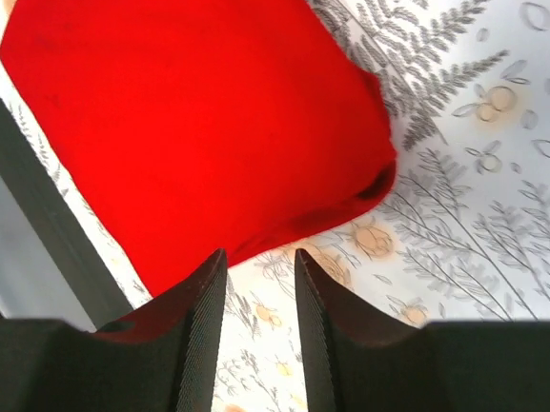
Measured from the camera, the surface at (153, 188) is 226mm away.
From where the picture was taken, the surface at (361, 101) is about 148mm away.
The photo places the surface at (464, 33) at a depth of 137mm.
The surface at (54, 2) lies at roughly 217mm from the camera.
In camera coordinates, the surface at (432, 95) has a depth of 150mm.
The camera sees the surface at (68, 95) at a depth of 238mm.
